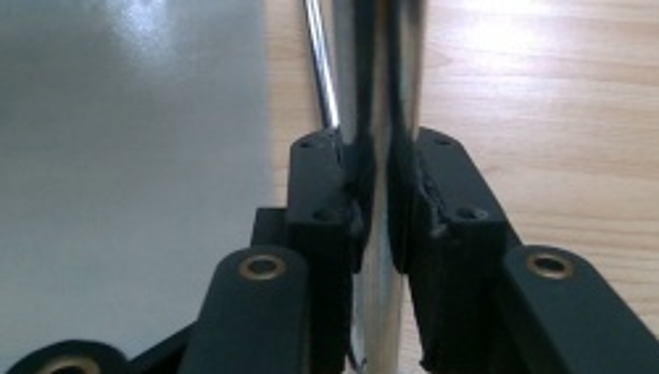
point-to-point distance pixel [589, 225]–pixel [438, 341] (cm): 14
pixel [262, 312] z-depth (cm): 6
range to pixel [438, 341] (cm): 8
shallower of pixel [589, 225] and pixel [478, 306]: pixel [478, 306]
est. distance pixel [72, 275] to pixel [307, 298] (cm): 15
